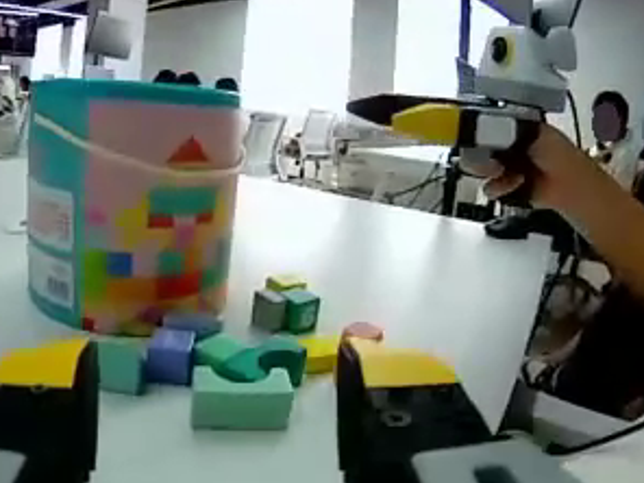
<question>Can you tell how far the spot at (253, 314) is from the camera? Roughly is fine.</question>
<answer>The spot at (253, 314) sits about 42 cm away.</answer>
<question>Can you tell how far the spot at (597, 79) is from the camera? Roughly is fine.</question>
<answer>The spot at (597, 79) sits about 399 cm away.</answer>
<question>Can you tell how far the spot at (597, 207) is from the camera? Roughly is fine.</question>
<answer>The spot at (597, 207) sits about 36 cm away.</answer>
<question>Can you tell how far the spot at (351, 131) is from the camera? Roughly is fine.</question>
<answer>The spot at (351, 131) sits about 463 cm away.</answer>
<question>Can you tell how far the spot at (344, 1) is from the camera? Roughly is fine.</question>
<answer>The spot at (344, 1) sits about 484 cm away.</answer>
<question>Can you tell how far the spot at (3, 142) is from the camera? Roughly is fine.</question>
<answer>The spot at (3, 142) sits about 206 cm away.</answer>
